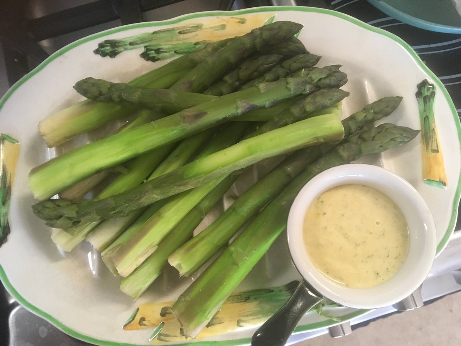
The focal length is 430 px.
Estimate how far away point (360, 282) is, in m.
0.219
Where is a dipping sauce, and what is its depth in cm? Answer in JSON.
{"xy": [355, 236], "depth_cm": 22.1}
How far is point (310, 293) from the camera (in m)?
0.221
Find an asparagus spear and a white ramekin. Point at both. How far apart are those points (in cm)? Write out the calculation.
Asparagus spear: pixel (198, 170), depth ~ 22.6 cm
White ramekin: pixel (415, 230), depth ~ 22.3 cm
Difference in the image plane ~ 11.8 cm
Depth difference = 22.6 - 22.3 = 0.3 cm
Straight-line distance = sqrt(difference in the image plane**2 + depth difference**2) = sqrt(11.8**2 + 0.3**2) = 11.8 cm
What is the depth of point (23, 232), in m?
0.251
